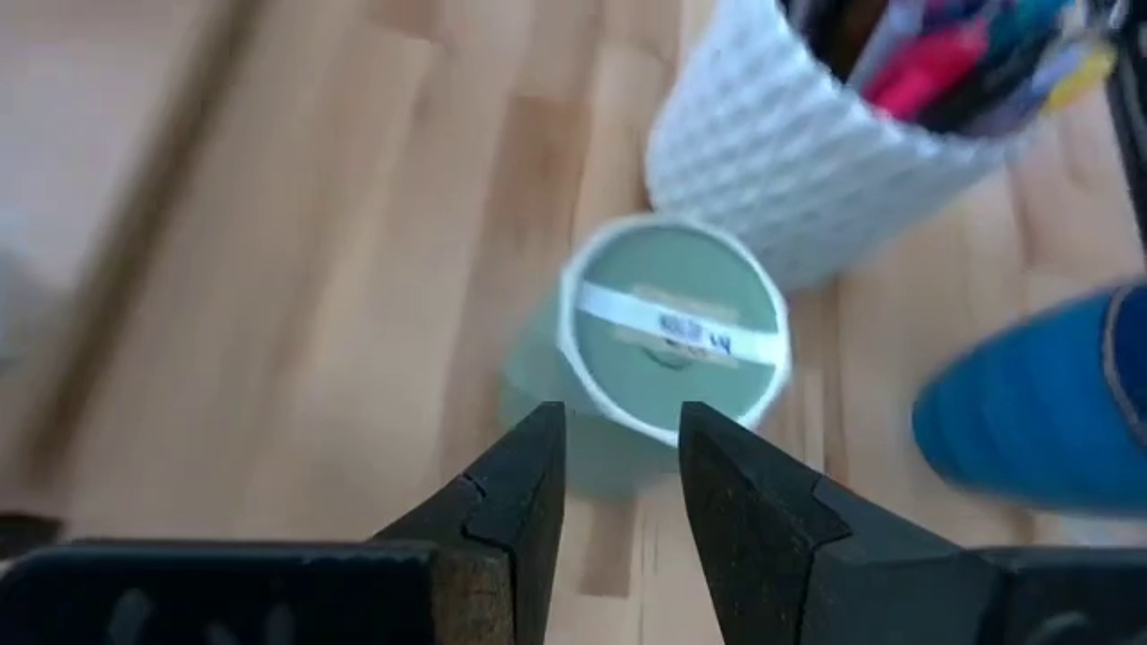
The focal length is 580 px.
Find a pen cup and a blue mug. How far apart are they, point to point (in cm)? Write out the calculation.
Pen cup: pixel (778, 163), depth ~ 20.5 cm
Blue mug: pixel (1029, 414), depth ~ 21.7 cm
Offset in the image plane ~ 13.5 cm
Depth offset = 21.7 - 20.5 = 1.2 cm
Distance = sqrt(offset in the image plane**2 + depth offset**2) = sqrt(13.5**2 + 1.2**2) = 13.6 cm
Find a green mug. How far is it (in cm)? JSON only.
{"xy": [655, 334], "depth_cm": 17.0}
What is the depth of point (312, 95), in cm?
27.3
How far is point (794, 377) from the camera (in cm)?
28.0
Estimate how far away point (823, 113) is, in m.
0.179
